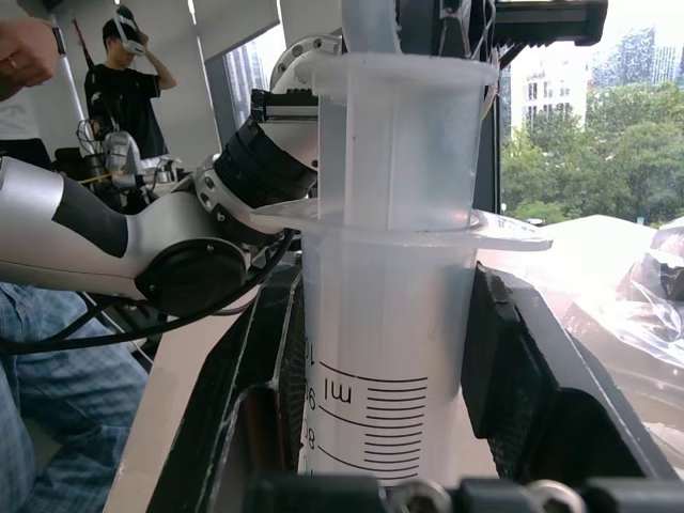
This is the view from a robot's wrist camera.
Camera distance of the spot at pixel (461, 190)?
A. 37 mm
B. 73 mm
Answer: B
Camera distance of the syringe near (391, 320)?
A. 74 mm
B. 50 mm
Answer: A
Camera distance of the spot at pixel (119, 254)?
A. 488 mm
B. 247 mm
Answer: B
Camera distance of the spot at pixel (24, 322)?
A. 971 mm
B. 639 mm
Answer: B
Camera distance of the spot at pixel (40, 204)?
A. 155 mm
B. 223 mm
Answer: B
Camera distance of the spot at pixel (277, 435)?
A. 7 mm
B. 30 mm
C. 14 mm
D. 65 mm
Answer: D
